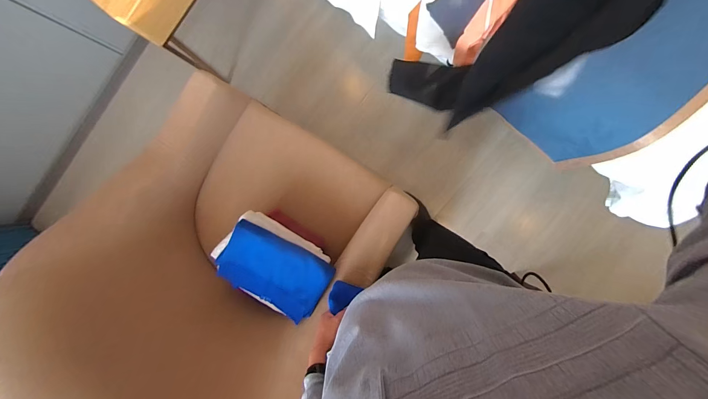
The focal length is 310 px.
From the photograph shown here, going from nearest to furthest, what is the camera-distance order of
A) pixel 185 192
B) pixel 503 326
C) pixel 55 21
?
pixel 503 326 → pixel 185 192 → pixel 55 21

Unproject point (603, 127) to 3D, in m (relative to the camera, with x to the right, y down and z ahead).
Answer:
(0.679, -0.196, 0.845)

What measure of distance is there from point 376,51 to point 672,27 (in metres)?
1.007

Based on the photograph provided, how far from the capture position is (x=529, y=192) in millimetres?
1392

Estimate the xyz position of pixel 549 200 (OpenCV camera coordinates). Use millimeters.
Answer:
(873, 7, 1386)

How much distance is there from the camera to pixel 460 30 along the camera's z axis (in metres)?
0.864

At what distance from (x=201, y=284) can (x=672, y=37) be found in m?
1.263

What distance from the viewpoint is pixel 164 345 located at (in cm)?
77.1

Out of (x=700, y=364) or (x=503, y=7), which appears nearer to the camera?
(x=700, y=364)

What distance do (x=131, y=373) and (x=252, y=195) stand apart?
55.6 centimetres

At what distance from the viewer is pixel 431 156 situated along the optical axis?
4.846 ft

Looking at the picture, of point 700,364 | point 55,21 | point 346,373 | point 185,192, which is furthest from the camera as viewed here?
point 55,21

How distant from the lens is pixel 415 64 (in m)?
0.834

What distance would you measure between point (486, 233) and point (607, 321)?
1.228 m

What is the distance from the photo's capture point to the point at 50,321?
67.7 cm

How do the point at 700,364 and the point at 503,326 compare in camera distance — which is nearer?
the point at 700,364

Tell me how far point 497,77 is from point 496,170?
2.663 ft

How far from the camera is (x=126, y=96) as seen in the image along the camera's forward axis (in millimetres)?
1498

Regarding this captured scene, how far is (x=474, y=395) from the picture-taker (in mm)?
228

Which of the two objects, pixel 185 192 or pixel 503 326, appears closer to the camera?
pixel 503 326

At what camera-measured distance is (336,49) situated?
4.807 feet

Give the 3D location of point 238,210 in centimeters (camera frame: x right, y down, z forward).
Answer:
(-38.5, 3.8, 103.7)

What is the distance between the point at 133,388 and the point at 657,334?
3.105 feet
